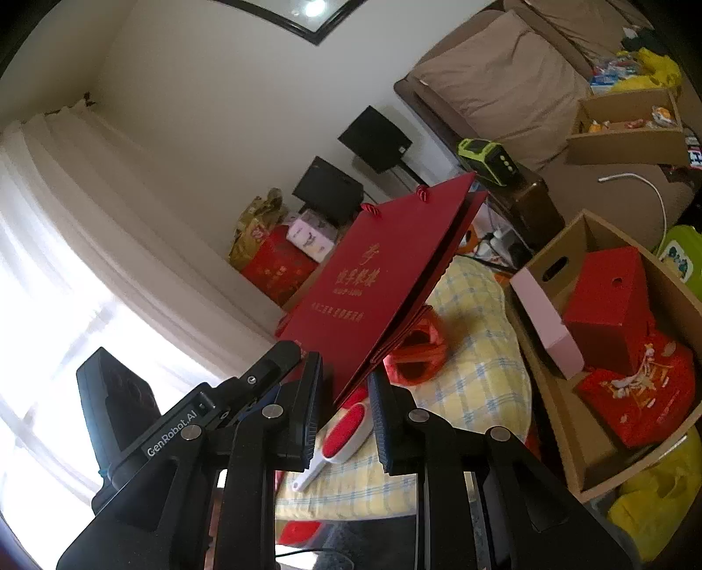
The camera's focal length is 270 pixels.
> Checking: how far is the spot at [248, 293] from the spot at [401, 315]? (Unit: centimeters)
About 93.5 centimeters apart.
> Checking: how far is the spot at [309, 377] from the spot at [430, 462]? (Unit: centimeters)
About 5.7 centimeters apart.
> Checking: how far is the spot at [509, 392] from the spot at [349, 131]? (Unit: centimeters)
About 93.3 centimeters apart.
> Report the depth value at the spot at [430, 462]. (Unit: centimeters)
Around 5.7 centimeters.
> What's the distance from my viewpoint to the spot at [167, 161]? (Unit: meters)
Its depth is about 1.014 meters.
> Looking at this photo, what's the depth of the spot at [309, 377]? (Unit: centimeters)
10.0 centimeters, roughly.
